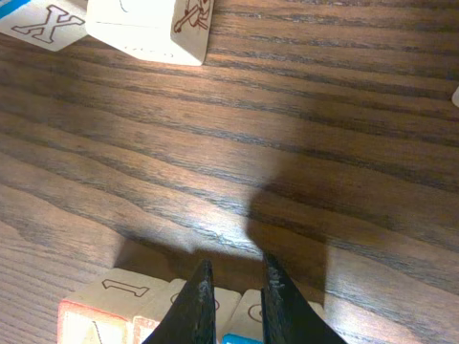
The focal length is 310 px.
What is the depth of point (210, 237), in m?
0.123
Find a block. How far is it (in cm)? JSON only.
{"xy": [156, 29], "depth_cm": 9.0}
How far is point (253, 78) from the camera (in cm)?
11.4
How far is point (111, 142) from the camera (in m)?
0.132
